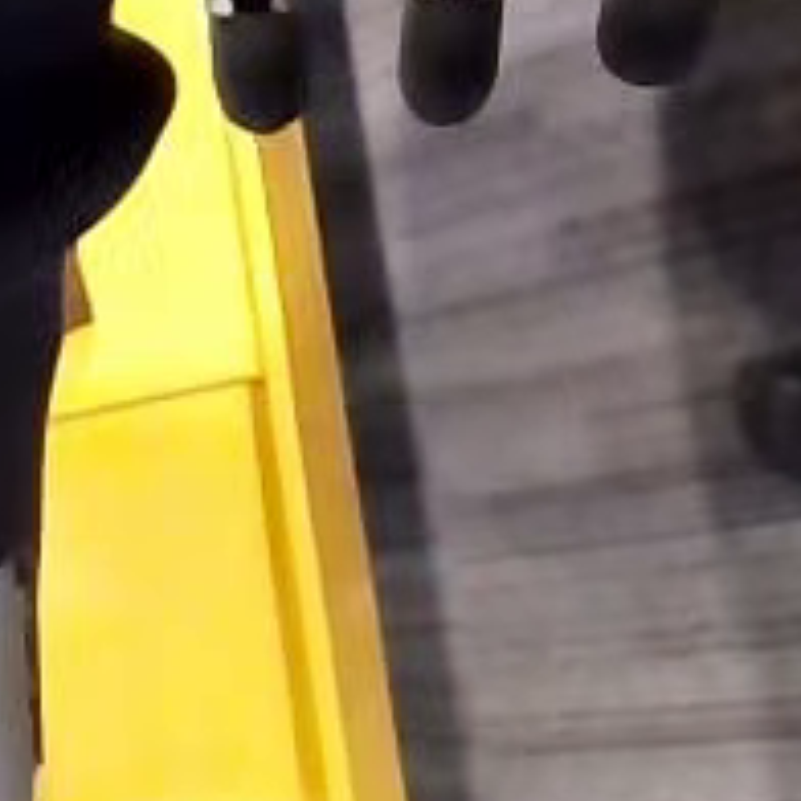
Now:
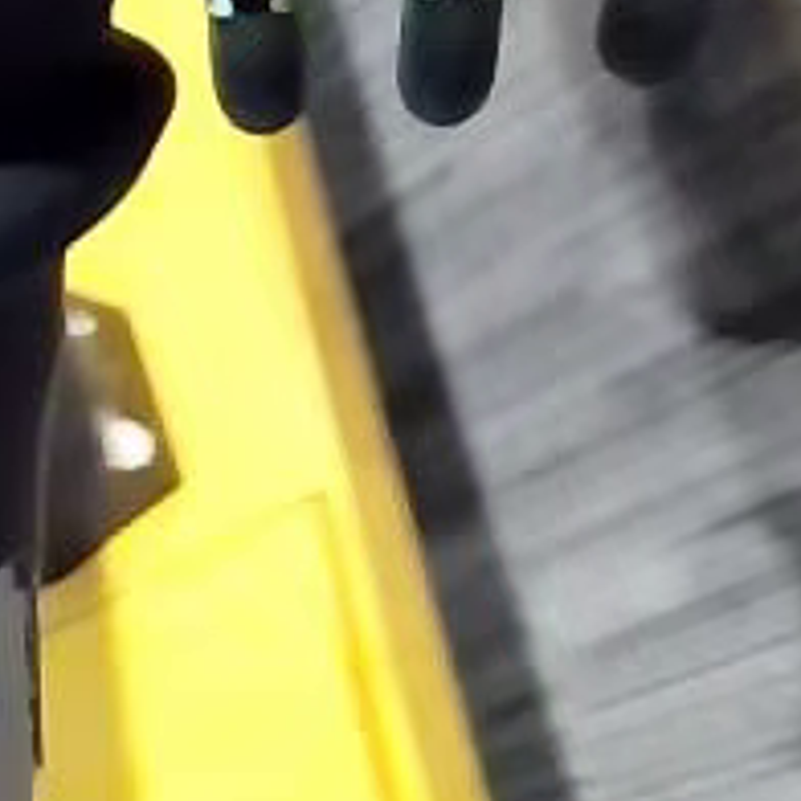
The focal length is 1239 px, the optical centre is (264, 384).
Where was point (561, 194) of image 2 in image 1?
out of view
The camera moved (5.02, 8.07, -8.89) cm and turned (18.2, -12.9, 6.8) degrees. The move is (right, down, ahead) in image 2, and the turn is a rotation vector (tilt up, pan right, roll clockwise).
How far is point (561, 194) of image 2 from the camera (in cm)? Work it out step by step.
Match in image 1: out of view, so can't triangulate
Depth by eye: about 75.6 cm
